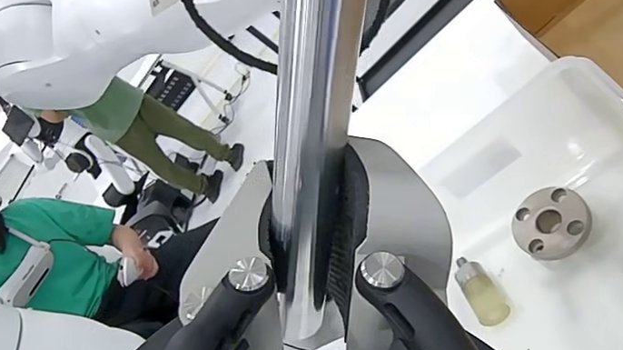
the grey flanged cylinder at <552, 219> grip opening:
2.2 in
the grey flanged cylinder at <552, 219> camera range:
12.4 in
